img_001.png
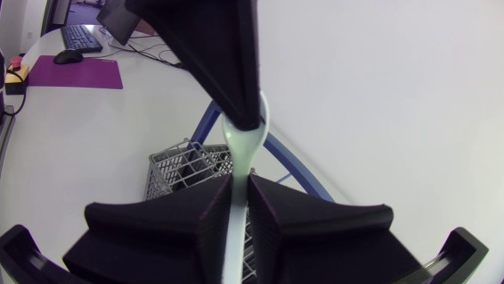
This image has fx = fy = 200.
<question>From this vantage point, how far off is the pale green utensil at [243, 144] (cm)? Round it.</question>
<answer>10 cm</answer>
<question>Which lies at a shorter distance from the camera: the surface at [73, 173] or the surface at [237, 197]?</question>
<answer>the surface at [237, 197]</answer>
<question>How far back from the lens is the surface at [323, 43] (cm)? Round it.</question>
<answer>67 cm</answer>
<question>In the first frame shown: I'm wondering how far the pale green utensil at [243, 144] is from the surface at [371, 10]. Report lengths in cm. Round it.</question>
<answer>76 cm</answer>
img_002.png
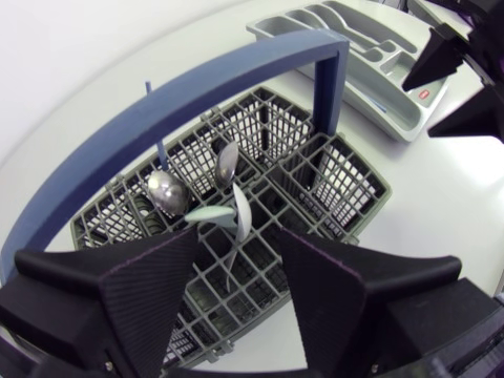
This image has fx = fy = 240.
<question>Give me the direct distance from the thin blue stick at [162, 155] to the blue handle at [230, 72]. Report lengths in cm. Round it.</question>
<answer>12 cm</answer>
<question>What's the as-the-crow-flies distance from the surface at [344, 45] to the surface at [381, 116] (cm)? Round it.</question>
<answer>23 cm</answer>
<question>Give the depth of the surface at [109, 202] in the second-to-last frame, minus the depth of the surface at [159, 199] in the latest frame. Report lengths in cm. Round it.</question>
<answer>12 cm</answer>
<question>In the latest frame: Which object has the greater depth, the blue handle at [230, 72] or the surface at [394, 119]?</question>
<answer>the surface at [394, 119]</answer>
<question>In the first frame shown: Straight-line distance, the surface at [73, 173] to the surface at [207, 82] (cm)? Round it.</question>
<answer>34 cm</answer>
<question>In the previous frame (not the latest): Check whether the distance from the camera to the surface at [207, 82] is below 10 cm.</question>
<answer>yes</answer>
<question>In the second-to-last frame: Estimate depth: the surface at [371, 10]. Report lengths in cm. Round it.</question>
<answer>52 cm</answer>
